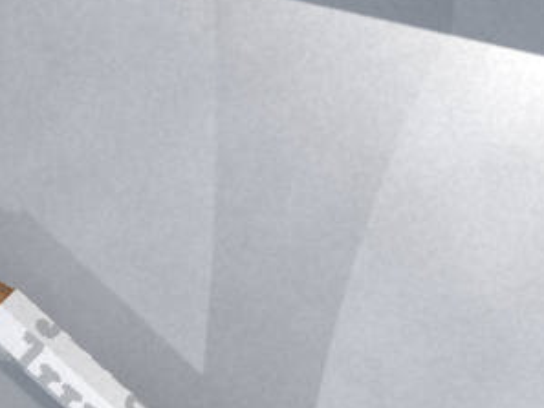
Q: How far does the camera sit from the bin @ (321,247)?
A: 14.4 cm.
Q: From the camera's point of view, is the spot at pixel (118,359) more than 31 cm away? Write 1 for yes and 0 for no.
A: 0
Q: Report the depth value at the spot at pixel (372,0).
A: 14.0 cm.
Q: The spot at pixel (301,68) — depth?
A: 14.1 cm.
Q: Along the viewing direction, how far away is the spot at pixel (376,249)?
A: 14.4 cm.
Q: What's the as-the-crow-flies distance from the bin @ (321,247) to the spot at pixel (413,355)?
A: 2.0 cm.
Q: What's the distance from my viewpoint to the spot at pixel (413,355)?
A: 14.5 cm.
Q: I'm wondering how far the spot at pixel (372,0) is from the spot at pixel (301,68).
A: 1.3 cm.
